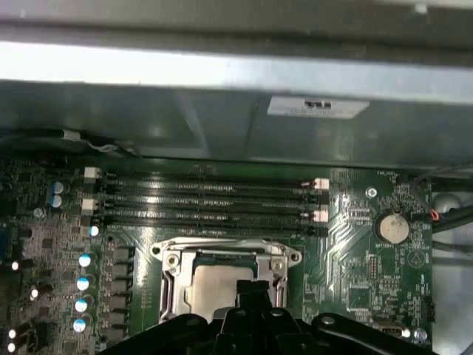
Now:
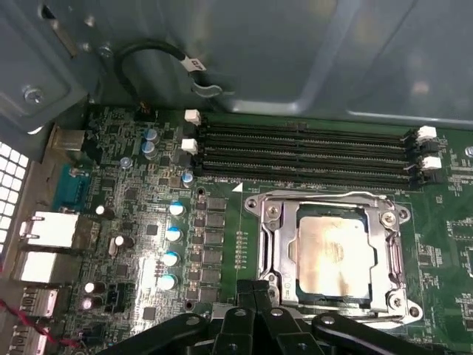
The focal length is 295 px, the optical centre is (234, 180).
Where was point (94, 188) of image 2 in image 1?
[12, 238]
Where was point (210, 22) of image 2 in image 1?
[69, 120]
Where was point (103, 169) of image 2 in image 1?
[19, 220]
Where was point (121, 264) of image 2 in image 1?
[43, 306]
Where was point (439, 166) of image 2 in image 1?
[326, 220]
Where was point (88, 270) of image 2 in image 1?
[15, 312]
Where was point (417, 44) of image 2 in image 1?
[279, 137]
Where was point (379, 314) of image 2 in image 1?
hidden
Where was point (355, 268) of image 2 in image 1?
hidden
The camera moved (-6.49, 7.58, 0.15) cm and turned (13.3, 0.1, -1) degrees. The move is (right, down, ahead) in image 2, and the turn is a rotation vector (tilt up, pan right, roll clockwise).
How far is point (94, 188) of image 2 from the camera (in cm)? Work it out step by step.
Same point in image 1: (12, 238)
Lens distortion: small
Without the rotation = (12, 238) rotated by (-13.3, -0.1, 1) degrees = (-7, 310)
Parallax in y = 310 − 188 = 122 px
Pixels from centre = 310 − 180 = 130 px
Depth = (focal length × move down − pixels from centre × move ahead) / parallax = (295 × 7.58 − 130 × 0.15) / 122 = (2236.1 − 19.5) / 122 = 2216.6 / 122 = 18.2 cm
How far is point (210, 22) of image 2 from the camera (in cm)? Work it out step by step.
Same point in image 1: (69, 120)
Lens distortion: small
Without the rotation = (69, 120) rotated by (-13.3, -0.1, 1) degrees = (72, 186)
Parallax in y = 186 − 22 = 164 px
Pixels from centre = 186 − 180 = 6 px
Depth = (focal length × move down − pixels from centre × move ahead) / parallax = (295 × 7.58 − 6 × 0.15) / 164 = (2236.1 − 0.9) / 164 = 2235.2 / 164 = 13.6 cm
